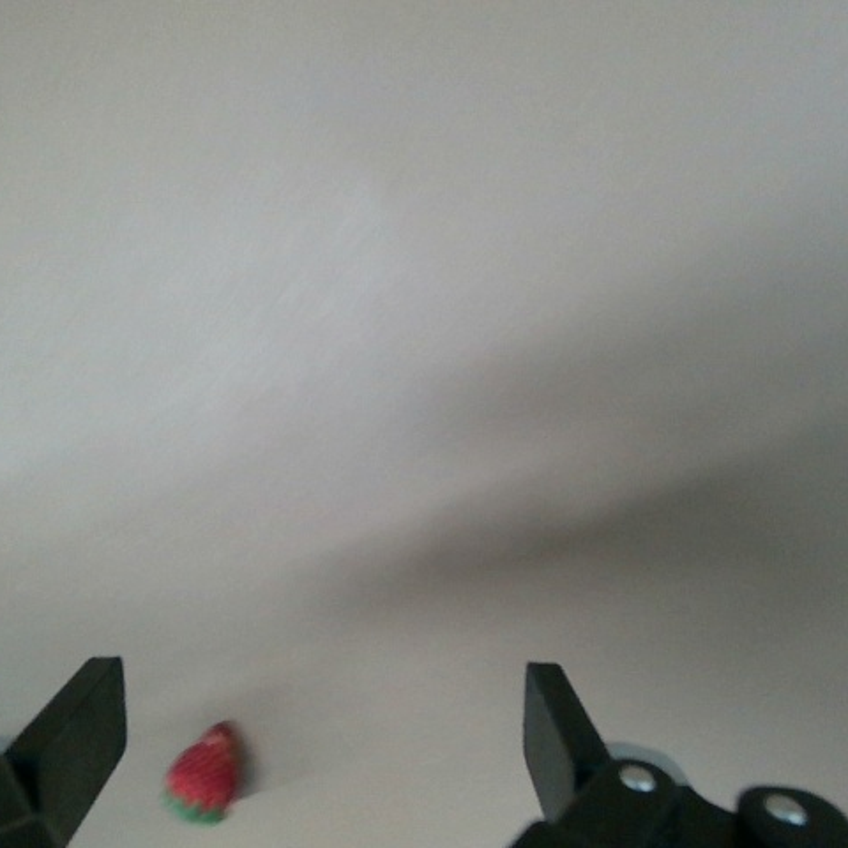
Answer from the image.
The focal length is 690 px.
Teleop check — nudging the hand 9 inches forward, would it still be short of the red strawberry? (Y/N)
N

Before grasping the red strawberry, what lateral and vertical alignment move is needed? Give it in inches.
2.4 to the left; 4.1 down

